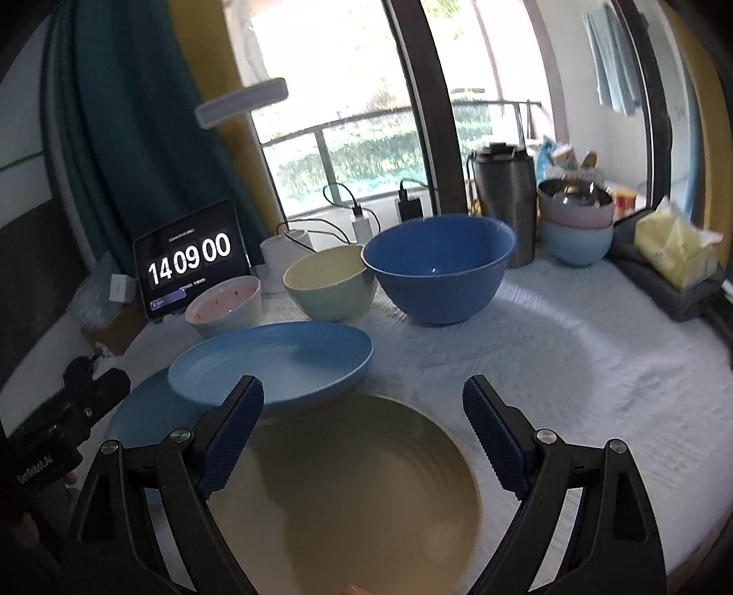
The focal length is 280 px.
### What's the camera depth reading for the point at (545, 124) in inches? Roughly is fine. Just the number.
60

### Where in the image can you see a large blue bowl?
(440, 266)

### Point to a light-blue plate, then give the depth in inches.
(275, 362), 11 in

### Would you say the beige plate at (348, 494) sits under 15 in away from the camera? Return a boolean.
True

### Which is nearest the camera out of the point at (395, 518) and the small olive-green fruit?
Not in this picture

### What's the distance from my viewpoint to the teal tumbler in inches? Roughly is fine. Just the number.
Not found

### Any steel tumbler in view? Return a boolean.
True

